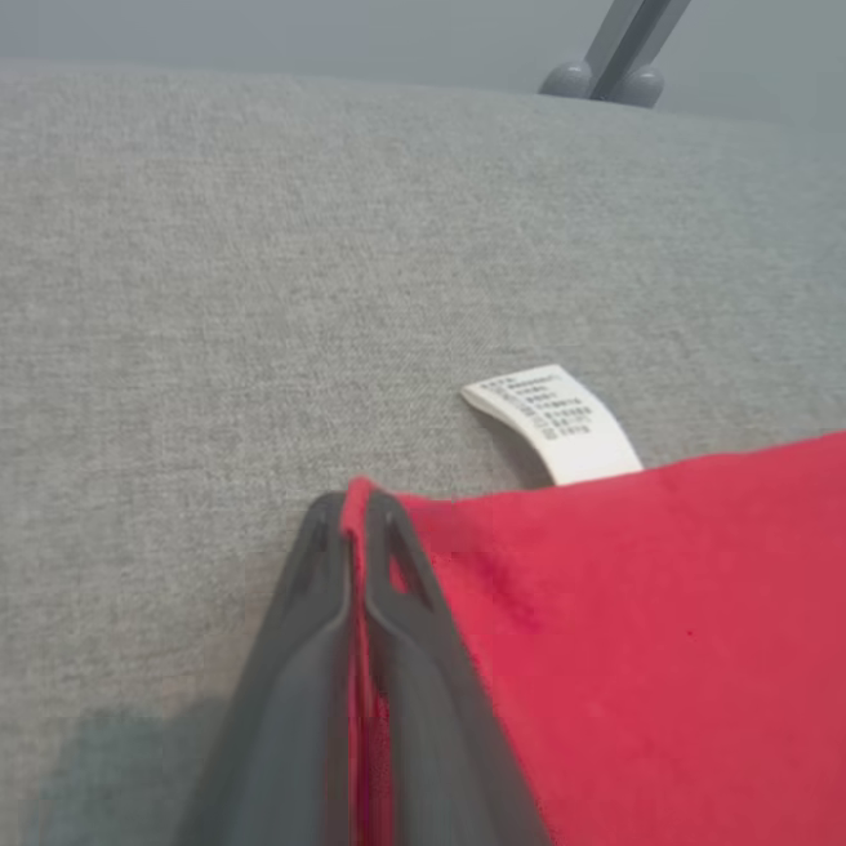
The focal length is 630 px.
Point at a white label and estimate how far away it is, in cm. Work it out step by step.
Pixel: (556, 422)
Edges: (505, 374), (614, 476)
Size in the image = sqrt((614 - 505)^2 + (476 - 374)^2) = 149 px
Actual size: about 3.1 cm
Distance from the camera = focal length * actual size / size in the image = 630 * 3.1 / 149 = 13.1 cm
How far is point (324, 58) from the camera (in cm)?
44.3
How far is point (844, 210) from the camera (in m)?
0.229
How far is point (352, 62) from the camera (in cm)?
45.1
